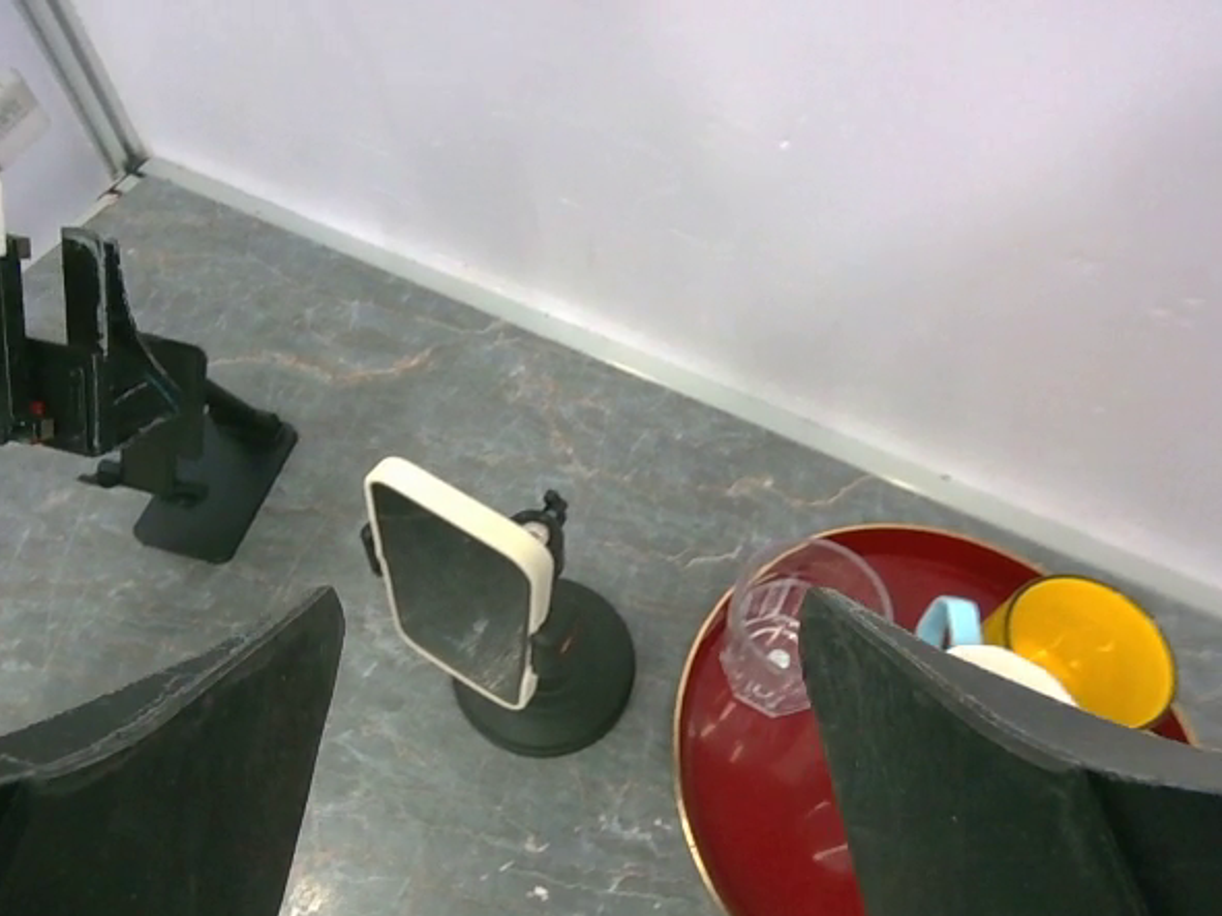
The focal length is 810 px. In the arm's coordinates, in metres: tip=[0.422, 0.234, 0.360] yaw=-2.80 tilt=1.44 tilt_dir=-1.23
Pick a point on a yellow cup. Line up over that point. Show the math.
Yellow cup: at (1072, 625)
Going straight down, the gripper lands at: (562, 882)
Gap right in the picture ≈ 0.286 m
Gap up in the picture ≈ 0.122 m
Picture right, in the arm's axes = (cos(yaw), sin(yaw)) = (cos(-2.80), sin(-2.80)) = (-0.942, -0.335)
Picture up, in the arm's axes = (-sin(yaw), cos(yaw)) = (0.335, -0.942)
Move = gap right × picture right + gap up × picture up = 0.286 × (-0.942, -0.335) + 0.122 × (0.335, -0.942) = (-0.229, -0.211) m
Goal = tip + move = (0.422, 0.234) + (-0.229, -0.211) = (0.193, 0.023) m
Length of the move = √((-0.229)² + (-0.211)²) = 0.311 m
Lined up before moving (within 0.02 m)? 0.311 ≥ 0.02, so no
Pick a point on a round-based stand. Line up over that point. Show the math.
Round-based stand: at (590, 704)
Going straight down, the gripper lands at: (562, 882)
Gap right in the picture ≈ 0.015 m
Gap up in the picture ≈ 0.093 m
Picture right, in the arm's axes = (cos(yaw), sin(yaw)) = (cos(-2.80), sin(-2.80)) = (-0.942, -0.335)
Picture up, in the arm's axes = (-sin(yaw), cos(yaw)) = (0.335, -0.942)
Move = gap right × picture right + gap up × picture up = 0.015 × (-0.942, -0.335) + 0.093 × (0.335, -0.942) = (0.017, -0.093) m
Goal = tip + move = (0.422, 0.234) + (0.017, -0.093) = (0.439, 0.141) m
Length of the move = √(0.017² + (-0.093)²) = 0.095 m
Lined up before moving (within 0.02 m)? 0.095 ≥ 0.02, so no
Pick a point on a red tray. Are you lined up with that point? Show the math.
Red tray: at (764, 832)
Going straight down, the gripper lands at: (562, 882)
Gap right in the picture ≈ 0.112 m
Gap up in the picture ≈ 0.025 m
Picture right, in the arm's axes = (cos(yaw), sin(yaw)) = (cos(-2.80), sin(-2.80)) = (-0.942, -0.335)
Picture up, in the arm's axes = (-sin(yaw), cos(yaw)) = (0.335, -0.942)
Move = gap right × picture right + gap up × picture up = 0.112 × (-0.942, -0.335) + 0.025 × (0.335, -0.942) = (-0.097, -0.061) m
Goal = tip + move = (0.422, 0.234) + (-0.097, -0.061) = (0.325, 0.173) m
Length of the move = √((-0.097)² + (-0.061)²) = 0.115 m
Lined up (within 0.02 m)? 0.115 ≥ 0.02, so no
